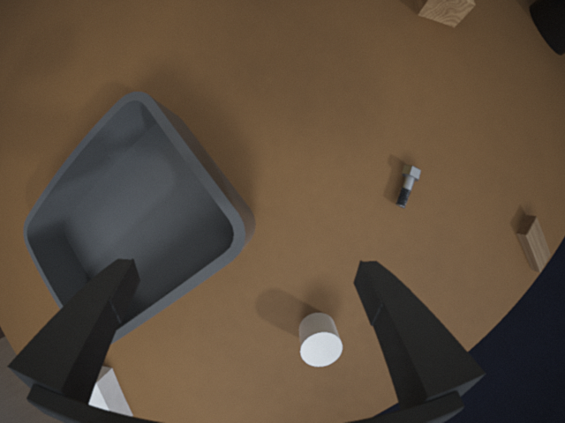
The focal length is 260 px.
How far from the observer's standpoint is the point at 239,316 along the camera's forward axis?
0.183m

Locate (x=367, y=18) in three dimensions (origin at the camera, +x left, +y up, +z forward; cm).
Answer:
(-7.6, 15.9, 17.0)

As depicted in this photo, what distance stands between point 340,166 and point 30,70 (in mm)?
360

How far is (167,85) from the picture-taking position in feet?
0.571

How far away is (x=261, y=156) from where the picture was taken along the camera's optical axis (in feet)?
0.580

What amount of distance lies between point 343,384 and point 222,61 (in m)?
0.279

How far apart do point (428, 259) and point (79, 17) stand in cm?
41.8

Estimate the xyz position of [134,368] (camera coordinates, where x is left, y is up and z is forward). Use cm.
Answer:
(13.4, -15.1, 18.8)

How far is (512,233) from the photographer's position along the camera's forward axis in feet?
0.583

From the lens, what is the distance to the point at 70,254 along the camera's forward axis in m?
0.173

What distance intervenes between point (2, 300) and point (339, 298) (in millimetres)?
415

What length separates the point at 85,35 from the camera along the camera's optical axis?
0.559ft

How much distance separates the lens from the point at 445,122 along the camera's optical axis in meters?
0.174

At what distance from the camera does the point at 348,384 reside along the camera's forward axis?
186mm
